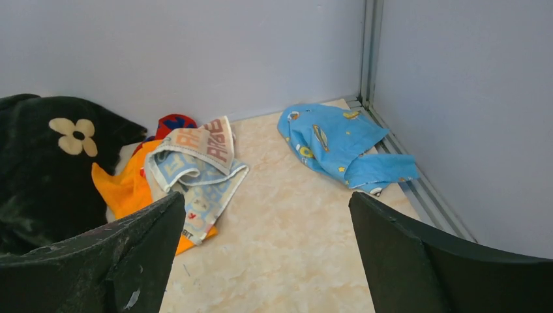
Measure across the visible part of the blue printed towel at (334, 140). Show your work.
Actual span ≈ 32.1 cm
Endpoints: (281, 114), (414, 179)
Span in the image = √((414 - 281)² + (179 - 114)²) = 148 px
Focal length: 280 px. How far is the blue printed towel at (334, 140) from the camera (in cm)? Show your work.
Depth = focal length · actual span / span in the image = 280 · 32.1 / 148 = 60.7 cm
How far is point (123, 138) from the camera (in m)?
0.69
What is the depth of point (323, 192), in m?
0.50
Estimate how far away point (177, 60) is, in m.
0.62
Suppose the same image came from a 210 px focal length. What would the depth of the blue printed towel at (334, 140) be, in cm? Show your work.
Depth = focal length · actual span / span in the image = 210 · 32.1 / 148 = 45.5 cm
